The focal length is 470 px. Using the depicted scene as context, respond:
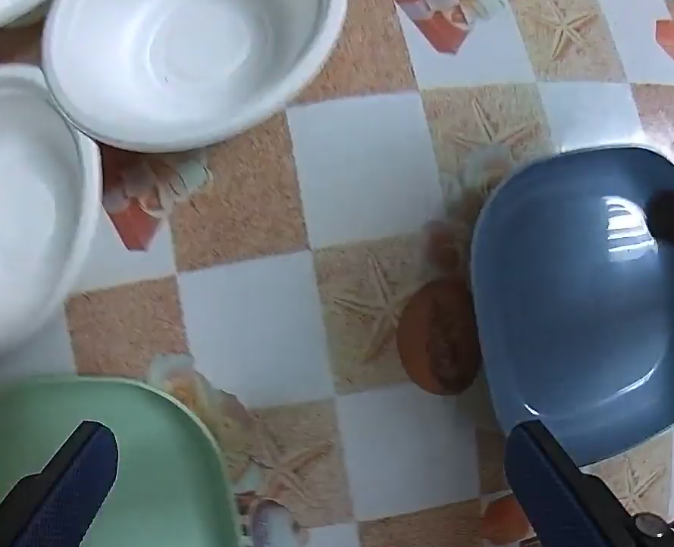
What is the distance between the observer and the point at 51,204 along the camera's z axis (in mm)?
207

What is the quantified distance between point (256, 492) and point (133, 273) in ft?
0.40

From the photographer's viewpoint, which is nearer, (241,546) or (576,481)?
(576,481)

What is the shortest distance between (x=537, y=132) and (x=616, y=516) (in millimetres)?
185

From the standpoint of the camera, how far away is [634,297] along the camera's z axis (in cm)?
19.1

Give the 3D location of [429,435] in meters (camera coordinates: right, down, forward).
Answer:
(0.044, 0.076, 0.209)

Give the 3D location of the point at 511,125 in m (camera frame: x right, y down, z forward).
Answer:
(0.084, -0.071, 0.206)

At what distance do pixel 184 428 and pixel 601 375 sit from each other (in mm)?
198

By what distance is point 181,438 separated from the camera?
0.20 m

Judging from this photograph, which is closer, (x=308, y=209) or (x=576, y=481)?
(x=576, y=481)

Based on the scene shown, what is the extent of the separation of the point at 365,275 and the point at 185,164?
0.10m

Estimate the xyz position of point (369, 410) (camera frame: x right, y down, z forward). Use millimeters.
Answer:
(15, 63, 210)

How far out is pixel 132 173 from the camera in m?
0.21

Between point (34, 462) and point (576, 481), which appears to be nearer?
point (576, 481)

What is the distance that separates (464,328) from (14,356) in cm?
23.4

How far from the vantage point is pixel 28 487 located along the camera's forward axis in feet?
0.24

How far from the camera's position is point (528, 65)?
0.673 ft

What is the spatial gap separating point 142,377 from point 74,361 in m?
0.04

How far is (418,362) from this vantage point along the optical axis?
209 millimetres

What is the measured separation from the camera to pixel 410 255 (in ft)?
0.68

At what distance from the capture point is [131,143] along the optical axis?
184 millimetres
